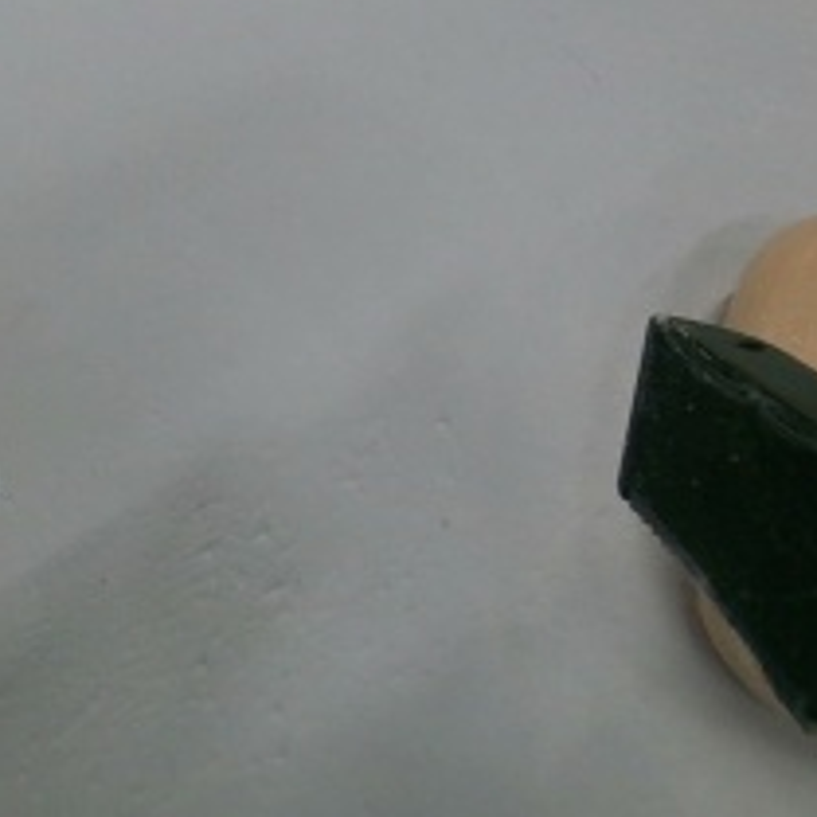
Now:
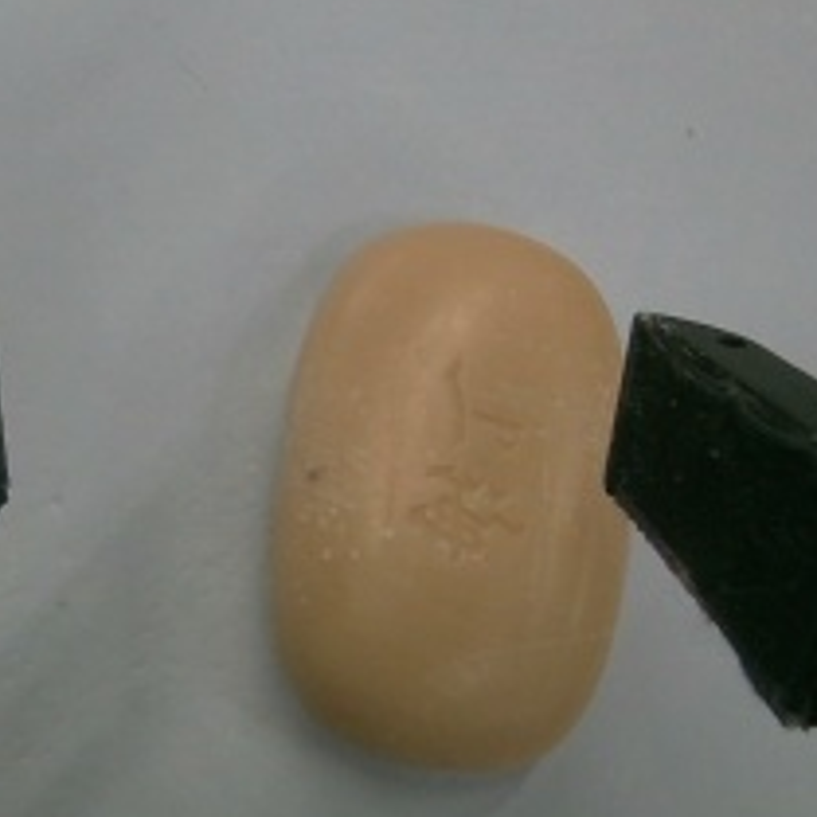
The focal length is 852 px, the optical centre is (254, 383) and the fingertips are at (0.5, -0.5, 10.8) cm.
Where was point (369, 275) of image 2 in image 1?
[796, 258]
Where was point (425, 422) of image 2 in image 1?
out of view
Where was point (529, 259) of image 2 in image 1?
out of view
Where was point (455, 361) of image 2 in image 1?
out of view
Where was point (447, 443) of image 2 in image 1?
out of view
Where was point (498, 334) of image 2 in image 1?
out of view
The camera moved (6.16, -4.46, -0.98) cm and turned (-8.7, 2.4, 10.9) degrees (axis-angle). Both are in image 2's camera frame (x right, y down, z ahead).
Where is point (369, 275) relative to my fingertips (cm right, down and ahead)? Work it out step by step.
Same point in image 1: (796, 258)
Lens distortion: small
Without the rotation = (796, 258) rotated by (8.7, -2.4, -10.9) degrees = (723, 27)
Parallax in x = 723 − 369 = 354 px
Pixels from centre = 723 − 254 = 469 px
Depth = (focal length × move right − pixels from centre × move ahead) ÷ parallax = (852 × 6.16 − 469 × (-0.98)) ÷ 354 = (5248.32 − (-459.62)) ÷ 354 = 5707.94 ÷ 354 = 16.1 cm
Right of the camera = (x − centre x) × depth ÷ focal length = (369 − 254) × 16.1 ÷ 852 = 2.2 cm
Down from the camera = (y − centre y) × depth ÷ focal length = (275 − 383) × 16.1 ÷ 852 = -2.0 cm
From the fingertips = (right, down, depth) − fingertips = (2.2, -2.0, 16.1) − (0.5, -0.5, 10.8) = (1.7, -1.5, 5.3) cm
Would closing now pinch that exact spot? no
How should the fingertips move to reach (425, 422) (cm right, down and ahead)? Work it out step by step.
Same point in image 1: out of view, so can't triangulate
Depth ≈ 13.7 cm
Right of the camera = (x − centre x) × depth ÷ focal length = (425 − 254) × 13.7 ÷ 852 = 2.7 cm
Down from the camera = (y − centre y) × depth ÷ focal length = (422 − 383) × 13.7 ÷ 852 = 0.6 cm
From the fingertips = (right, down, depth) − fingertips = (2.7, 0.6, 13.7) − (0.5, -0.5, 10.8) = (2.2, 1.1, 2.9) cm
Would closing now pinch that exact spot? no
